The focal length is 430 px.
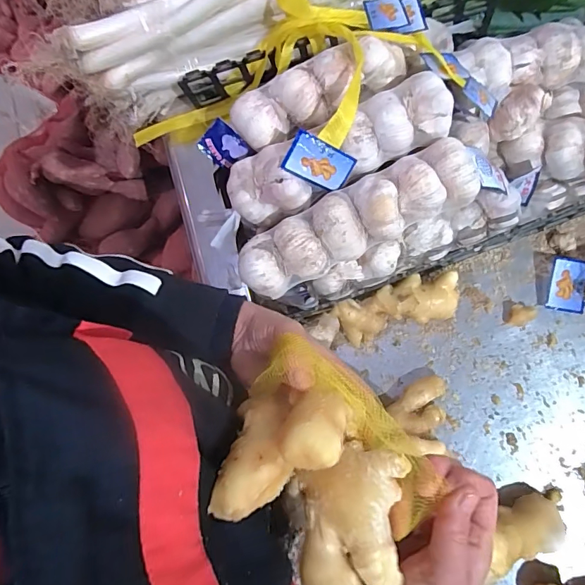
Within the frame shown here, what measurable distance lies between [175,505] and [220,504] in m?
0.040

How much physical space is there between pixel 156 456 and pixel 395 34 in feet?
1.332

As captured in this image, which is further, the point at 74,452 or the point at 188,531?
the point at 188,531

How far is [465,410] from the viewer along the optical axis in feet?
1.563

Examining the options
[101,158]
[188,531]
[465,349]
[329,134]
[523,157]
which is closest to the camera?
[188,531]

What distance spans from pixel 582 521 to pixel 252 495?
0.388 metres

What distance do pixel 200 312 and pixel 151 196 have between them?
0.766m

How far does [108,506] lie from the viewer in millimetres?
203

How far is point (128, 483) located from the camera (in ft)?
0.695

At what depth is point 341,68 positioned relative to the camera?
399mm

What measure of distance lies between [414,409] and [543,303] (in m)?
0.193

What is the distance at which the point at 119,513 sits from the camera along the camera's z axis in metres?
0.205

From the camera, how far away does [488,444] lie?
46.6cm

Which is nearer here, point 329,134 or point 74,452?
point 74,452

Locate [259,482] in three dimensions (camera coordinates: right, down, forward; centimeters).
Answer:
(-1.8, 11.4, 26.6)

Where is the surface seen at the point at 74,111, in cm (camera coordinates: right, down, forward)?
(-44.9, -38.0, 92.6)

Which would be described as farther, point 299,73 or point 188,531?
point 299,73

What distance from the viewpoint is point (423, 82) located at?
364 mm

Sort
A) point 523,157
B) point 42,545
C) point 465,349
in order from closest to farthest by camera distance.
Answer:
point 42,545
point 523,157
point 465,349

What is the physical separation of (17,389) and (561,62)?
1.756 ft

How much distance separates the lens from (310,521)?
28.0 centimetres

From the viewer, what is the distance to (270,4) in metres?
0.457

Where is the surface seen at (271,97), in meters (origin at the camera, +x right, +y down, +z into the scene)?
(-0.018, -0.195, 0.423)
